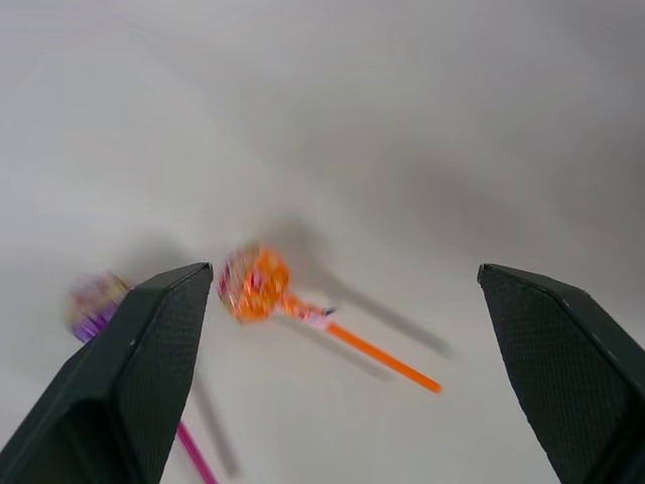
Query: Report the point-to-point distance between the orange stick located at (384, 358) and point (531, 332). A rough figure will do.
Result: 0.09 m
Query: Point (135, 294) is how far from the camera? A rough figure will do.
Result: 0.07 m
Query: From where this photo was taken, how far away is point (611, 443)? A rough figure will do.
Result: 0.06 m
